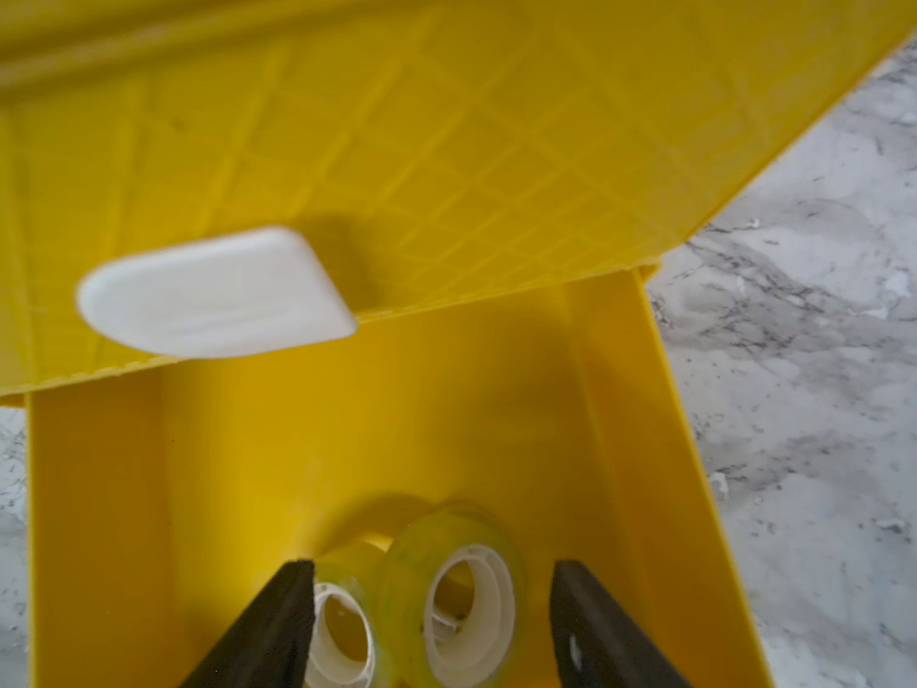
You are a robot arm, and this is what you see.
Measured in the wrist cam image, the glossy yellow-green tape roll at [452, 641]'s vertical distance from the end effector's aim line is 5 centimeters down.
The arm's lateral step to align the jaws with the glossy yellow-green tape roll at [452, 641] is 1 centimeter right.
